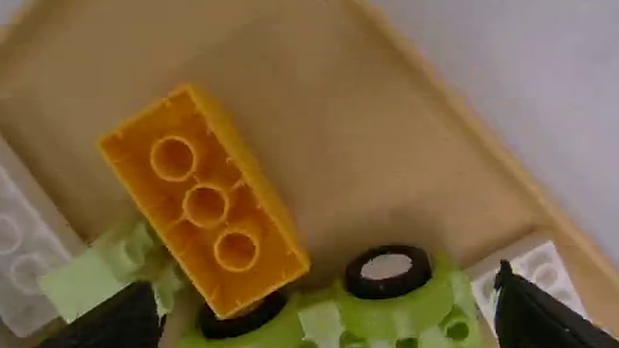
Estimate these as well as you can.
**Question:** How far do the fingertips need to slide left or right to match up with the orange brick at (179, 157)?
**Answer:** left by 0.043 m

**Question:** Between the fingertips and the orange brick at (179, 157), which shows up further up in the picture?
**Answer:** the orange brick at (179, 157)

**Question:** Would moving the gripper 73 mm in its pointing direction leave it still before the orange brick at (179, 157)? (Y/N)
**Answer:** N

